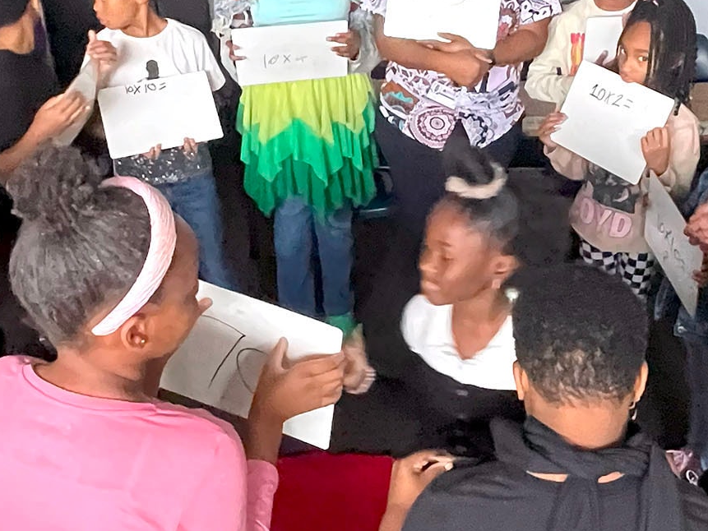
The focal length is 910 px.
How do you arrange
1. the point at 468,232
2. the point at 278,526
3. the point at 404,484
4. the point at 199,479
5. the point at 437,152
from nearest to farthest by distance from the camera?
1. the point at 199,479
2. the point at 404,484
3. the point at 468,232
4. the point at 278,526
5. the point at 437,152

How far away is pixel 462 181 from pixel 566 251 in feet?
3.21

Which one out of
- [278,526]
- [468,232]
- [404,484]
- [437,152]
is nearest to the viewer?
[404,484]

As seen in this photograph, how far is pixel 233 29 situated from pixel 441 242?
1.19 metres

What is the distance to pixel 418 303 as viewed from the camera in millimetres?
2195

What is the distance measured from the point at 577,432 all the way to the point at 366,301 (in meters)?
2.54

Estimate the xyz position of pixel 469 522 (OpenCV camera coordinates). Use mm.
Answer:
(158, 356, 1297)

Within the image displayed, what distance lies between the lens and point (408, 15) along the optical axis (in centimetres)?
268

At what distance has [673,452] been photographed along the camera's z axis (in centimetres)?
241

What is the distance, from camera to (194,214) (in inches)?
114

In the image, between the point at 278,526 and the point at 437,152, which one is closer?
the point at 278,526

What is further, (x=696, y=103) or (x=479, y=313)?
(x=696, y=103)

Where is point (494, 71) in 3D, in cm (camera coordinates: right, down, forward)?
(42, -59, 276)

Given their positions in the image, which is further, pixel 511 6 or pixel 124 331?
pixel 511 6

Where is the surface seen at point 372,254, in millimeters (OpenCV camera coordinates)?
(80, -54, 4153)

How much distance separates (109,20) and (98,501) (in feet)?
5.75

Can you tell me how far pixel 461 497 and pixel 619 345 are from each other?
306 mm

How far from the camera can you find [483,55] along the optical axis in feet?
8.77

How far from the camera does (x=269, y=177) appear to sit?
3017 mm

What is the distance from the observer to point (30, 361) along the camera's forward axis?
1348 mm

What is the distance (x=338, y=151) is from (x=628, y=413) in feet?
5.89

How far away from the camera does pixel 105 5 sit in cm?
255

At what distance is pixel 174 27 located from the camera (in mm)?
2703
